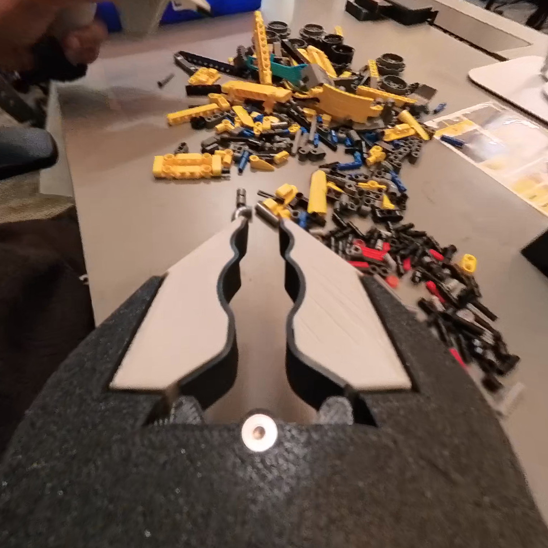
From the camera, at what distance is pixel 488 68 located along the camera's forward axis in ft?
1.260

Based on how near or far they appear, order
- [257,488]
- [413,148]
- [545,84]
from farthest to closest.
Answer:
[545,84] > [413,148] > [257,488]

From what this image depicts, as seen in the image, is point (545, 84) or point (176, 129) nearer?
point (176, 129)

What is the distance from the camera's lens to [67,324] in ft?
0.624

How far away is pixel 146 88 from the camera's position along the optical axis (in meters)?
0.310

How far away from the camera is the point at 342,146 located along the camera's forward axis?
10.99 inches

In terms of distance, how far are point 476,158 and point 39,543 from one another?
36.9 cm

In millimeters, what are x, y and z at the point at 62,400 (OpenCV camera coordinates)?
(-44, 26, 62)

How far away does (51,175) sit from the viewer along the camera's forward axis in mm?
1084

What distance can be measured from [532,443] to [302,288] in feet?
0.532

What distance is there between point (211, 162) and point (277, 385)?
0.188 m

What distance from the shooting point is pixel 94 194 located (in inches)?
8.89

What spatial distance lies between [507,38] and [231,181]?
57.2cm

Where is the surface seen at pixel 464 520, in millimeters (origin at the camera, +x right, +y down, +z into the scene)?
(28, 35, 47)

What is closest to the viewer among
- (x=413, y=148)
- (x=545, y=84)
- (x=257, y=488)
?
(x=257, y=488)

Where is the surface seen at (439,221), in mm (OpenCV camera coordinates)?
(134, -44, 237)

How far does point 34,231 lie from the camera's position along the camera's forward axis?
0.308m

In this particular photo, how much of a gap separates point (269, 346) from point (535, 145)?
0.353m

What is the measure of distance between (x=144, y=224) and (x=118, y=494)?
19.7 centimetres

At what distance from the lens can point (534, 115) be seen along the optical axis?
0.330 m

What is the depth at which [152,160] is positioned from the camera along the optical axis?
25.0cm

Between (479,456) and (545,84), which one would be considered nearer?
(479,456)
